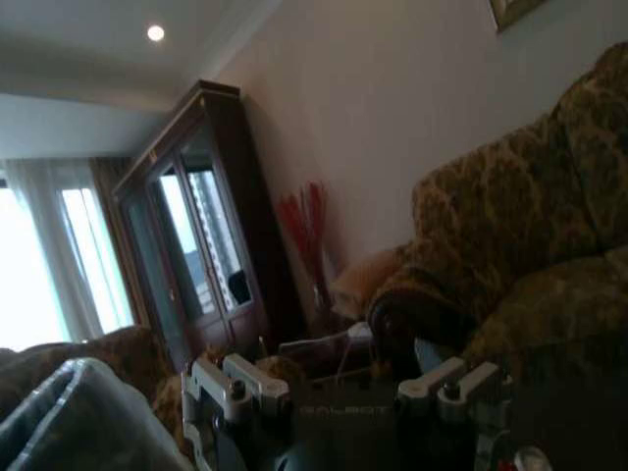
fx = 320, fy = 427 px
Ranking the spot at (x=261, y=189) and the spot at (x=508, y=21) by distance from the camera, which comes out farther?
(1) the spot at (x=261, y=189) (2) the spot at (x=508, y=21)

1

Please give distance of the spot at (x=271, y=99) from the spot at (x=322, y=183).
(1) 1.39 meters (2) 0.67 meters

2

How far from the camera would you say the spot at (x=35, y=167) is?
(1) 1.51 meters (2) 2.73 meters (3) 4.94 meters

2

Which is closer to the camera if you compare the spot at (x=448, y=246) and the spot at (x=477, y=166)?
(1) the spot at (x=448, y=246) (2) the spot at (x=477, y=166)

1

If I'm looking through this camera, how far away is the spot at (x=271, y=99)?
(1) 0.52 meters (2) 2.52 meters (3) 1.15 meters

2

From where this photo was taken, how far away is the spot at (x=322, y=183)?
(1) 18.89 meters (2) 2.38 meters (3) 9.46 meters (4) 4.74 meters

2

